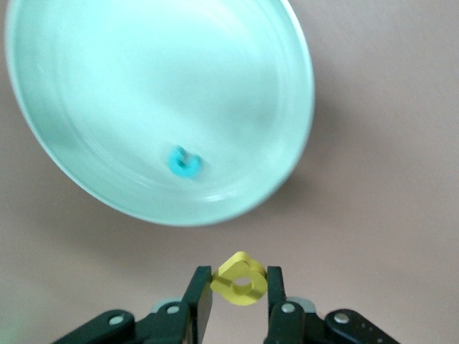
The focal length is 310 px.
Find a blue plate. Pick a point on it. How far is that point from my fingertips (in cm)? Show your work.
Where the fingertips would meet: at (238, 283), depth ≈ 16.4 cm
Blue plate: at (163, 84), depth ≈ 21.9 cm
Forward = object depth − fingertip depth = 21.9 − 16.4 = 5.5 cm
Right of the fingertips ≈ -5.6 cm
Down from the fingertips ≈ -12.1 cm
Straight-line distance = √(forward² + right² + down²) = √(5.5² + (-5.6)² + (-12.1)²) = 14.4 cm
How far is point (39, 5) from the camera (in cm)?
19.0
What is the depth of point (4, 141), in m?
0.255
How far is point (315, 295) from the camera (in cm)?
29.8
